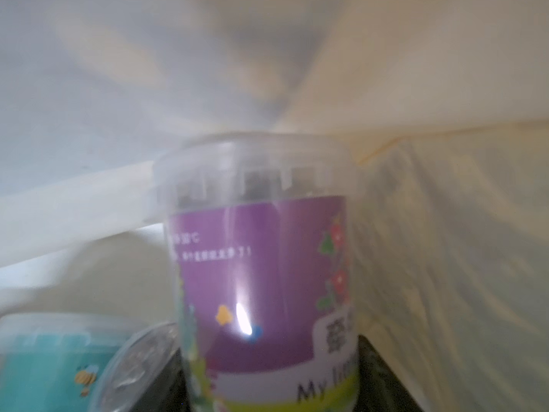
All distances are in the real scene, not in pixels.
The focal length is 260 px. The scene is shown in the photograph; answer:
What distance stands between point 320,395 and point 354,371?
0.018m

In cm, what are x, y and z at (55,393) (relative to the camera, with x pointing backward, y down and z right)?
(-10.0, 6.7, -8.4)

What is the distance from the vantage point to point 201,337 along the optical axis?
0.202 ft

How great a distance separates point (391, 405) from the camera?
6.0 cm

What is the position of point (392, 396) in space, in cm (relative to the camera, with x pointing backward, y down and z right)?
(-6.2, 4.3, 2.8)

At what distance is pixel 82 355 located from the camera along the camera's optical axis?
10.5 cm

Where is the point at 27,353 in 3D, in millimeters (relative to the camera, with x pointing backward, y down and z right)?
(-104, 55, -99)

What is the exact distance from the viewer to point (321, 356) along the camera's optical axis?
61mm

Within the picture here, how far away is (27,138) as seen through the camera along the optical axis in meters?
0.047

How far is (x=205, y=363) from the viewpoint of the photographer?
0.061 m

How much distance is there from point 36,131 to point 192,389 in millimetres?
65

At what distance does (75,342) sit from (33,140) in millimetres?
95

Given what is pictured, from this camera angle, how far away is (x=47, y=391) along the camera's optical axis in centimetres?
9.9

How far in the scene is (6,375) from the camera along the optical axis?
0.332 ft

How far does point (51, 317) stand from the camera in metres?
0.111
